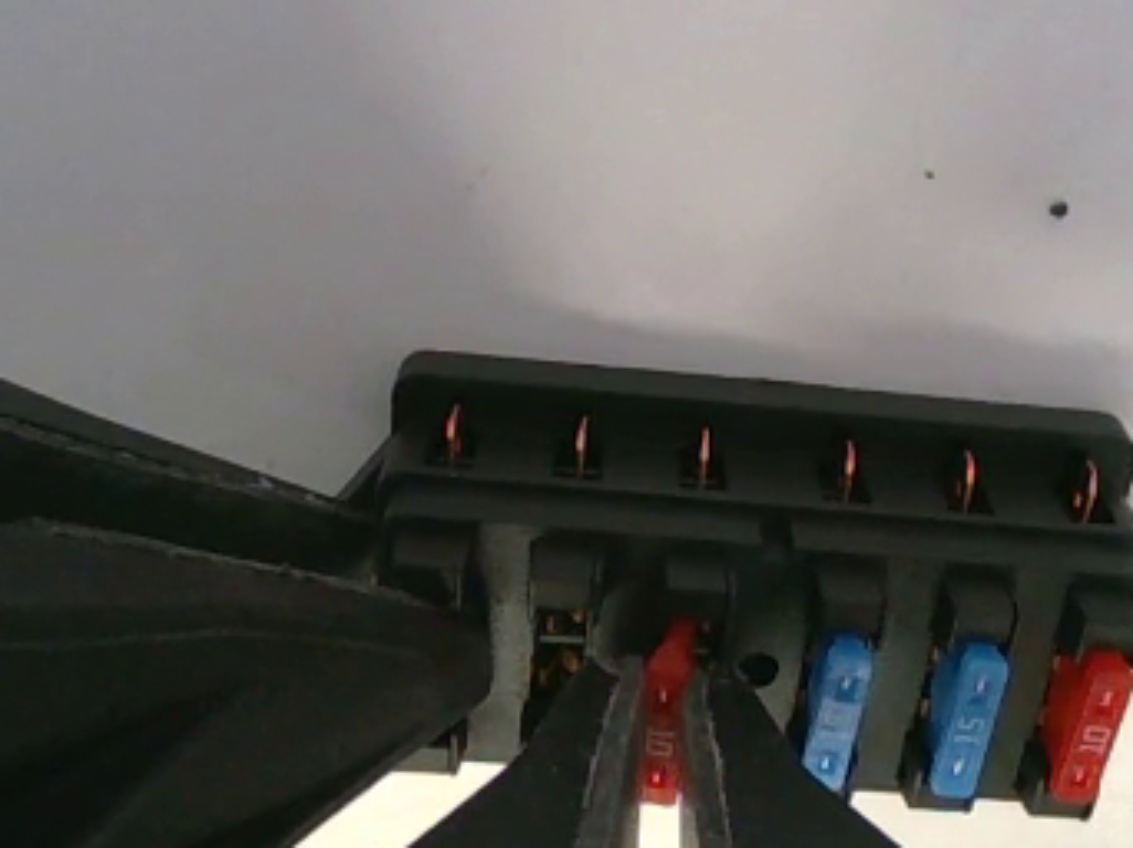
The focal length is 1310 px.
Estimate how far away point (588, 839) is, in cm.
9.6
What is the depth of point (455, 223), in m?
0.158
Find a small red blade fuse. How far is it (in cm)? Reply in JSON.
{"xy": [670, 664], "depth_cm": 14.4}
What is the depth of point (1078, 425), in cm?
16.5
